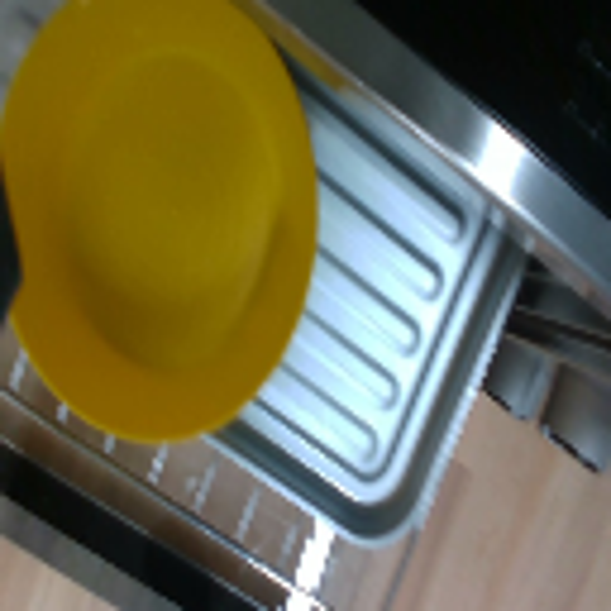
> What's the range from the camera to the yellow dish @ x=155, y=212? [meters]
0.259 metres
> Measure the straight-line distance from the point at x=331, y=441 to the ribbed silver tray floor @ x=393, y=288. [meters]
0.061 metres
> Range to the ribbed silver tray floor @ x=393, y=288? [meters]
0.270 metres
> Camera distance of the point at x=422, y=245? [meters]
0.270 metres
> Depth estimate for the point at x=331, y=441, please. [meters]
0.275 metres
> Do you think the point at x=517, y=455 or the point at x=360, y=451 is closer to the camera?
the point at x=360, y=451
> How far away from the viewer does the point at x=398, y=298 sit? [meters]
0.271 metres
